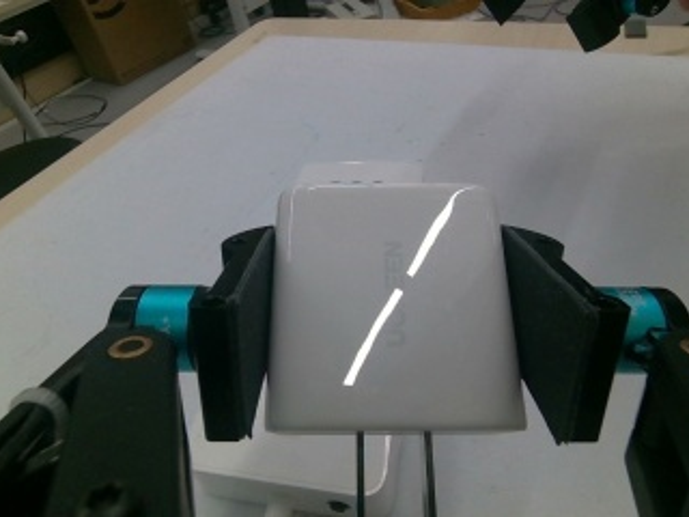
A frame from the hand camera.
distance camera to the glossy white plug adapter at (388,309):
3 inches
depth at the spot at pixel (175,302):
3 inches
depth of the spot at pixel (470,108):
16 inches
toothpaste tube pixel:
not found
